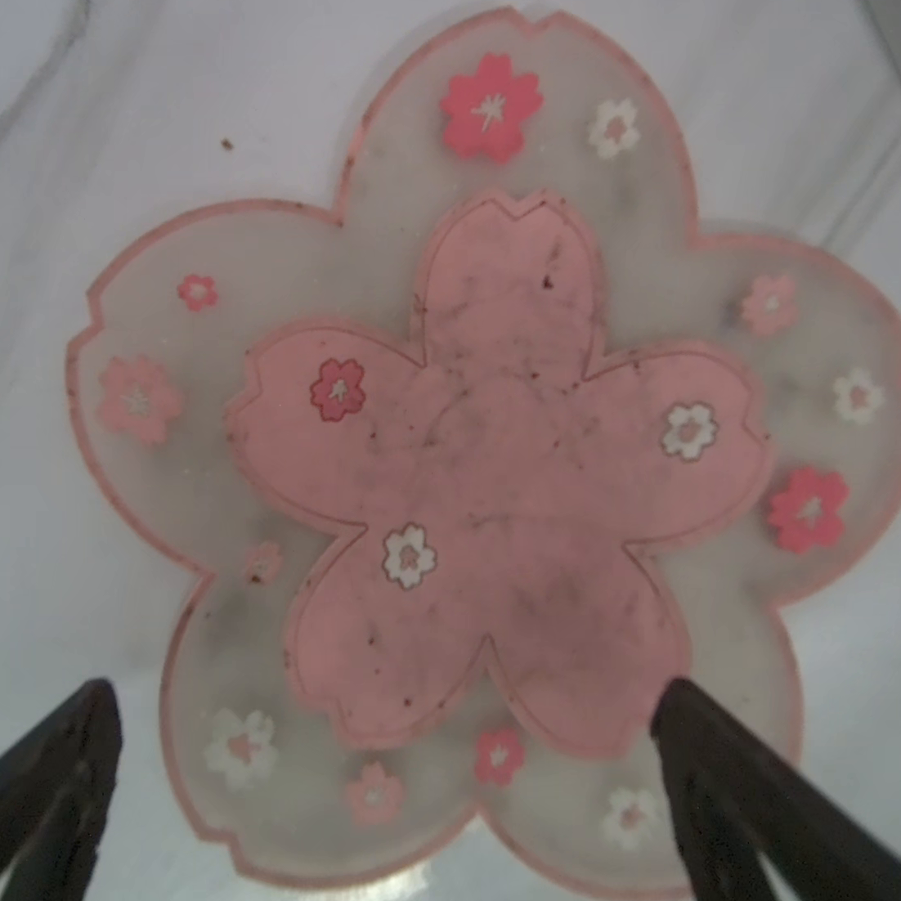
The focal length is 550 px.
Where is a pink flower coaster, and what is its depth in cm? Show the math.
Pixel: (497, 431)
Edge pixels: (182, 806), (719, 236)
Apparent size = √((719 - 182)² + (806 - 236)²) = 783 px
True size ≈ 14.3 cm
Distance = focal length × true size / apparent size = 550 × 14.3 / 783 = 10.0 cm
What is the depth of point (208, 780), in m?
0.105
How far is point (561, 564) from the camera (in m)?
0.104
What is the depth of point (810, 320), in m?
0.103
